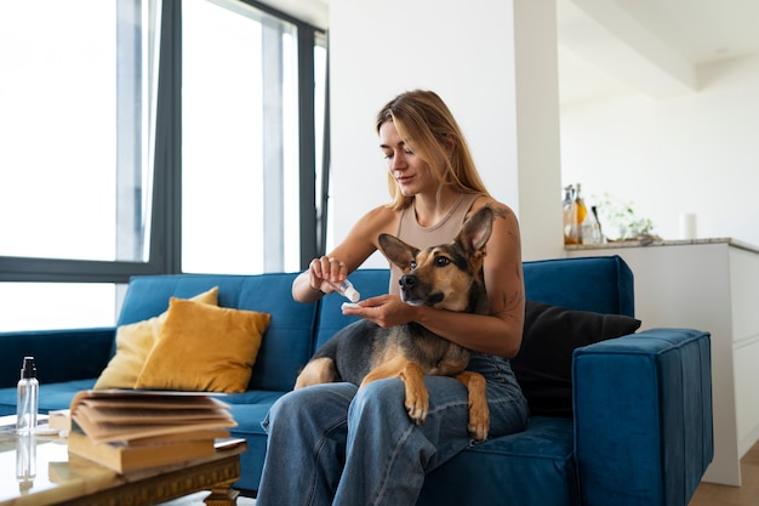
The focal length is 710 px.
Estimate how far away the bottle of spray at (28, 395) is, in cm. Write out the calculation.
Opposite edges: (28, 356), (26, 434)
Real span ≈ 16.8 cm
Span in the image = √((28 − 26)² + (434 − 356)²) = 78 px
Distance from the camera = focal length × real span ÷ span in the image = 710 × 16.8 ÷ 78 = 152.9 cm
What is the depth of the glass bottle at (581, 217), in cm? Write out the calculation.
Opposite edges: (580, 183), (582, 244)
Real span ≈ 28.7 cm
Span in the image = √((582 − 580)² + (244 − 183)²) = 61 px
Distance from the camera = focal length × real span ÷ span in the image = 710 × 28.7 ÷ 61 = 334.0 cm
